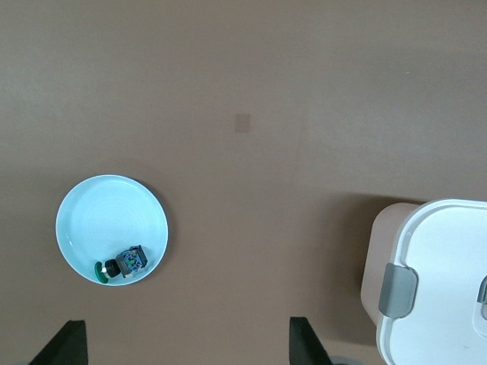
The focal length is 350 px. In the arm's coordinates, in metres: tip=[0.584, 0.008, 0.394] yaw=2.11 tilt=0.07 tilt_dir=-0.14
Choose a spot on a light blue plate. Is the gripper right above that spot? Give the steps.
Light blue plate: at (108, 214)
Where the gripper would land: (216, 199)
Gap right in the picture ≈ -0.179 m
Gap up in the picture ≈ -0.022 m
Picture right, in the arm's axes = (cos(yaw), sin(yaw)) = (cos(2.11), sin(2.11)) = (-0.513, 0.858)
Picture up, in the arm's axes = (-sin(yaw), cos(yaw)) = (-0.858, -0.513)
Move = gap right × picture right + gap up × picture up = -0.179 × (-0.513, 0.858) + (-0.022) × (-0.858, -0.513) = (0.111, -0.142) m
Target = tip + move = (0.584, 0.008) + (0.111, -0.142) = (0.695, -0.134) m
Length of the move = √(0.111² + (-0.142)²) = 0.180 m
Lined up (within 0.02 m)? 0.180 ≥ 0.02, so no
